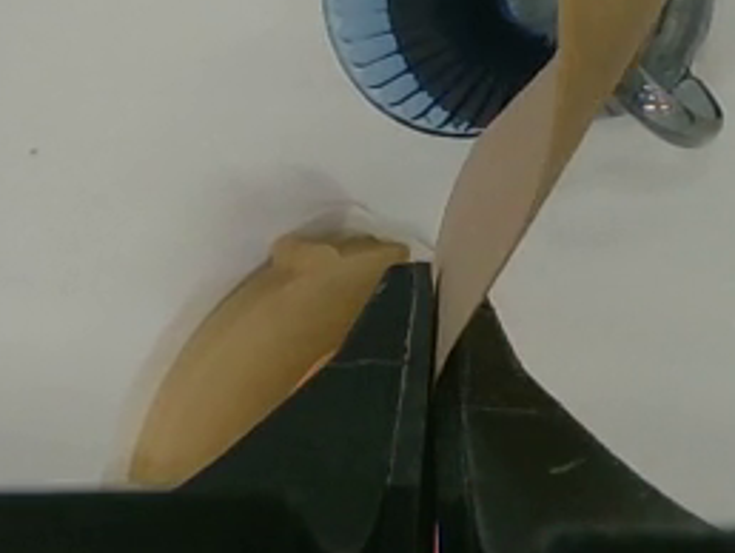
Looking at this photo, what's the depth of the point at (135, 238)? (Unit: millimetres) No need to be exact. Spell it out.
six hundred twenty-six millimetres
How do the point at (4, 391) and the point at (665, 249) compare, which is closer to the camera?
the point at (665, 249)
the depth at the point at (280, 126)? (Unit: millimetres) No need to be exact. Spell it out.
five hundred sixty-six millimetres
